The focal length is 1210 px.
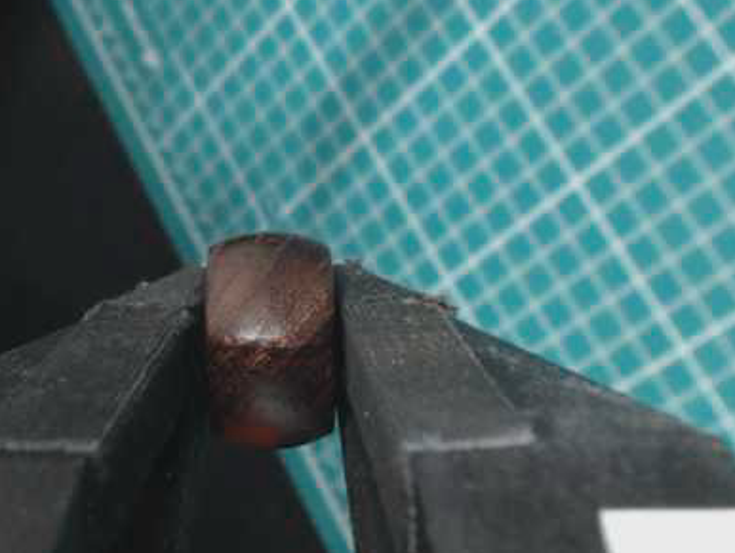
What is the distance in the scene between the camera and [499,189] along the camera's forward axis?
0.346m

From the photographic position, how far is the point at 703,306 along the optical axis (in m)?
0.310

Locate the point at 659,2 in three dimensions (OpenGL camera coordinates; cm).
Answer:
(7.4, 7.0, -31.2)

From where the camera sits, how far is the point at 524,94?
34.0 cm

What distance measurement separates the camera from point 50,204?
474 millimetres

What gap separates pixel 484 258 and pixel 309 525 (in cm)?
11.5

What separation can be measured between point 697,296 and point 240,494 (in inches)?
7.15

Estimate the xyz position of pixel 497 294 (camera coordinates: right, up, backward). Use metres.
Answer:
(0.037, -0.005, -0.347)

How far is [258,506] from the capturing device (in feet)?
1.361

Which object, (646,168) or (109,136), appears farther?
(109,136)

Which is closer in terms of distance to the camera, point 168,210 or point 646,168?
point 646,168

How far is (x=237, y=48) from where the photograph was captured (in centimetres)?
40.6

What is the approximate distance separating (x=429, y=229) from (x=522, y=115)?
0.045 m

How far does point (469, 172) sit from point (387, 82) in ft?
0.133

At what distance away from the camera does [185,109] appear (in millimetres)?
422

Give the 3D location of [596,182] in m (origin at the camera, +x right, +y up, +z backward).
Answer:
(0.061, 0.025, -0.328)

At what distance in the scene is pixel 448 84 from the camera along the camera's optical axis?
35.5cm

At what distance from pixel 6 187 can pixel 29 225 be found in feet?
0.070

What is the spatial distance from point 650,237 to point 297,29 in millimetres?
138

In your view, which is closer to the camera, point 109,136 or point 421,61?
point 421,61

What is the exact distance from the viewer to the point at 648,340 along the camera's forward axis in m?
0.319
